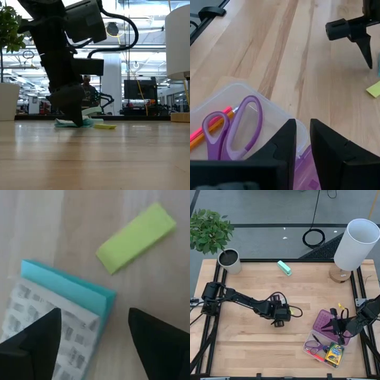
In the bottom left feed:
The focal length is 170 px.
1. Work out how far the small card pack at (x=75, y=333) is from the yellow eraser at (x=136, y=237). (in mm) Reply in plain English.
The small card pack at (x=75, y=333) and the yellow eraser at (x=136, y=237) are 73 millimetres apart.
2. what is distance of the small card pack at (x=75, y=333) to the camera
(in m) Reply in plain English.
The small card pack at (x=75, y=333) appears at a camera distance of 0.114 metres.
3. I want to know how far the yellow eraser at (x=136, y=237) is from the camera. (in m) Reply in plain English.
In this image, the depth of the yellow eraser at (x=136, y=237) is roughly 0.106 metres.
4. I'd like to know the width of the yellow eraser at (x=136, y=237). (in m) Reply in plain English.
A grasp on the yellow eraser at (x=136, y=237) requires a jaw opening of about 0.020 metres.
